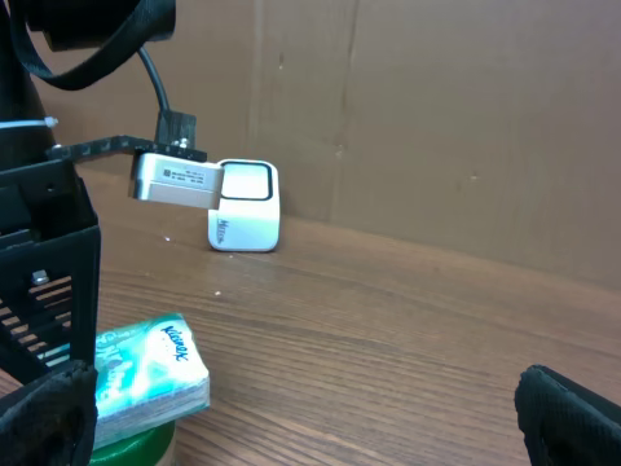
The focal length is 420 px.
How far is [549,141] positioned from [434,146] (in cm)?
14.0

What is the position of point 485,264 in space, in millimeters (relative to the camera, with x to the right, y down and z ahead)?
(245, 44, 581)

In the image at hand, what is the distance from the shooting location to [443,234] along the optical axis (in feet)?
1.997

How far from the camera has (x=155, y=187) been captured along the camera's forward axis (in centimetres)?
20.2

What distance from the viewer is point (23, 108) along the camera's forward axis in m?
0.171

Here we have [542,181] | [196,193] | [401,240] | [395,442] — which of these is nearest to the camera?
[196,193]

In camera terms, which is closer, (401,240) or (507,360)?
(507,360)

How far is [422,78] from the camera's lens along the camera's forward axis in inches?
21.32

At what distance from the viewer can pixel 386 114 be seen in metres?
0.574

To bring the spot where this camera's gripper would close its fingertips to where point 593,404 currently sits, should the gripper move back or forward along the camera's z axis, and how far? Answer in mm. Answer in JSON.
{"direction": "back", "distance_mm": 23}

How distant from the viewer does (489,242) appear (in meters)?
0.589

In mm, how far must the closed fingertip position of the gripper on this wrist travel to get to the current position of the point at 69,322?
132

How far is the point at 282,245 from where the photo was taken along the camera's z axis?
57.4 centimetres

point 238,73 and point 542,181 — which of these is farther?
point 238,73

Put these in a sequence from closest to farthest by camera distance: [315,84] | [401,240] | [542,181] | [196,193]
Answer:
[196,193] → [542,181] → [315,84] → [401,240]

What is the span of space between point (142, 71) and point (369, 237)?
45.4cm

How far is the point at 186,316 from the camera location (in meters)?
0.415

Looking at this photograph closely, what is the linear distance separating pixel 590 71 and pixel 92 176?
0.763 m

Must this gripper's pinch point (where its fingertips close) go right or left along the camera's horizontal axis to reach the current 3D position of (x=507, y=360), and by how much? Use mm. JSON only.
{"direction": "right", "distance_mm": 189}

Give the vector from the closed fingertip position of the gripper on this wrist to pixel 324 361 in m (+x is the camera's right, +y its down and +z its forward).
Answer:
(0.011, 0.081, 0.280)

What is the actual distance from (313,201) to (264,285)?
218 millimetres

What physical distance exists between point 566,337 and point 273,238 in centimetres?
35.1

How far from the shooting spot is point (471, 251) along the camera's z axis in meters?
0.603

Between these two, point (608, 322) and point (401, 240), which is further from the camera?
point (401, 240)

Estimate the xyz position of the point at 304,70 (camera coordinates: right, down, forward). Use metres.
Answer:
(-0.008, -0.229, 0.589)

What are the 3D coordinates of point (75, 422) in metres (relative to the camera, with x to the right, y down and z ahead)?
(-0.049, 0.040, 0.088)

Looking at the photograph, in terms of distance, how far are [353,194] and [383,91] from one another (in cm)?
15.4
